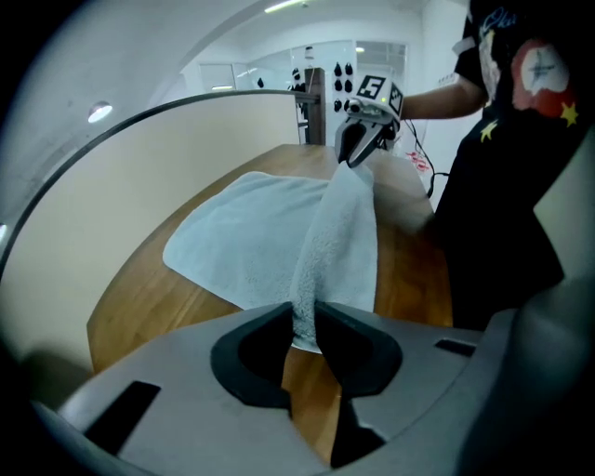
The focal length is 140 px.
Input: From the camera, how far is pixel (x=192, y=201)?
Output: 328 mm
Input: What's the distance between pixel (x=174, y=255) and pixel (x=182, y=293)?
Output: 89 mm
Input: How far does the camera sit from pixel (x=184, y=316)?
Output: 138 mm
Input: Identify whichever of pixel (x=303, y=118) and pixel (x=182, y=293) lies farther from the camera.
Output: Pixel (x=303, y=118)
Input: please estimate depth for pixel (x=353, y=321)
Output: 70 mm
